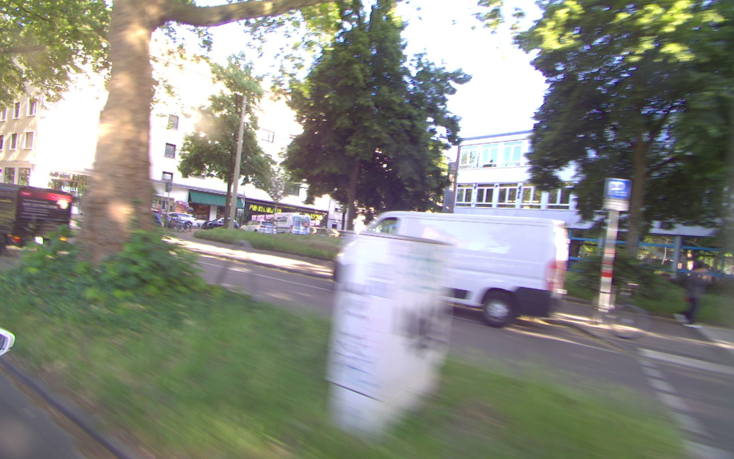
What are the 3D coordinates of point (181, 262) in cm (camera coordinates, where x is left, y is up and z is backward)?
(314, -36, -630)

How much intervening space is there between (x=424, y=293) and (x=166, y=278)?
378cm

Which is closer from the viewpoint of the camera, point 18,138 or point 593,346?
point 593,346

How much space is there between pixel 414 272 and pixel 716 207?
17034 mm

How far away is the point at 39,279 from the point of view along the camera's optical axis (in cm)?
463

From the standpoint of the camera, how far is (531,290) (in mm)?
7114

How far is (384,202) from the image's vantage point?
1995 centimetres

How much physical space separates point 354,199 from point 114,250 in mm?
14314

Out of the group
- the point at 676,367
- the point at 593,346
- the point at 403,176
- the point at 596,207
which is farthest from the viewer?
the point at 403,176

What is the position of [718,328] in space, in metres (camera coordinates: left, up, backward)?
(-9.05, -2.22, -9.77)

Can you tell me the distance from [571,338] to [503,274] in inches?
67.7

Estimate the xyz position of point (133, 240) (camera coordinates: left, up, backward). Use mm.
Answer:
(3180, -1, -5093)

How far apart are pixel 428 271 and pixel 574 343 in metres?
5.31

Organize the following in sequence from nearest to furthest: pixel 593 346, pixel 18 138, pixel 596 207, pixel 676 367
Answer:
1. pixel 676 367
2. pixel 593 346
3. pixel 596 207
4. pixel 18 138

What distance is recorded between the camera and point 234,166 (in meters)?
29.6

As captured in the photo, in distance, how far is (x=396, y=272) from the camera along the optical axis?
255 centimetres

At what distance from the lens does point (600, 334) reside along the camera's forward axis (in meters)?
7.74

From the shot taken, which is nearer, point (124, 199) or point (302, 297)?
point (124, 199)

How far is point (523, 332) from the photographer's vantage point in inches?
289

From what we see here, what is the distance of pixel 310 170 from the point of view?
1808 centimetres

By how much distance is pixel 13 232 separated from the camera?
26.4 feet

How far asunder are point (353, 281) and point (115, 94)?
4.82 metres
